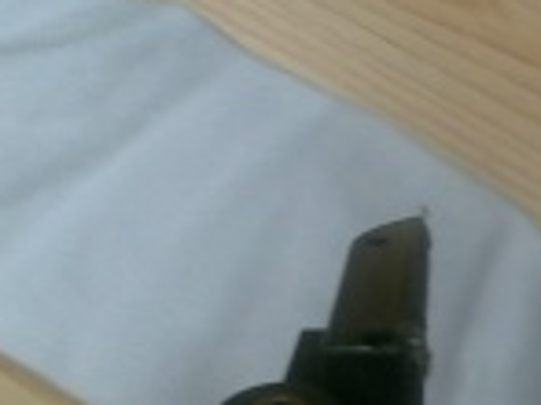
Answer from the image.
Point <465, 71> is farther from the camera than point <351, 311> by 10 cm.
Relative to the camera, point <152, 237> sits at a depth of 18 cm.
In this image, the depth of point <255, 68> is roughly 19 cm.
